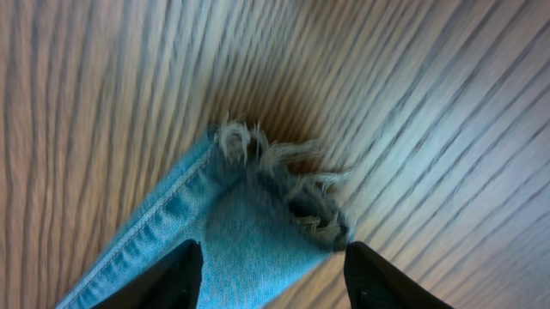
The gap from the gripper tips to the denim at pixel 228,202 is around three centimetres.
